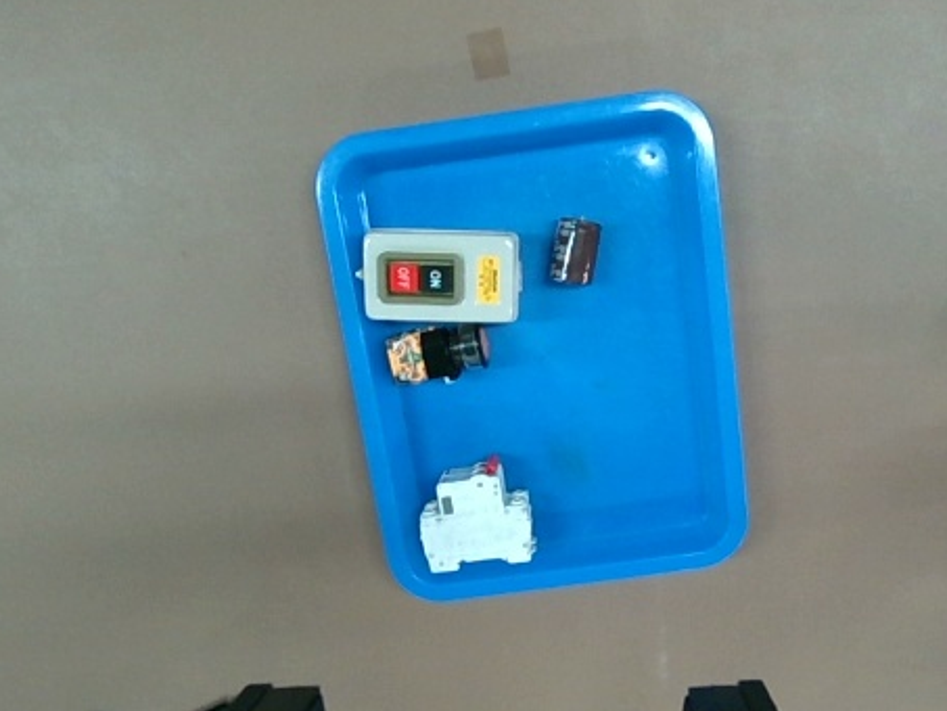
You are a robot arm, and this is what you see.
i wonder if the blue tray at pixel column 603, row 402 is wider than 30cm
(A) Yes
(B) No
(B) No
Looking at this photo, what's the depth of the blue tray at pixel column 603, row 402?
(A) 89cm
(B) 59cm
(B) 59cm
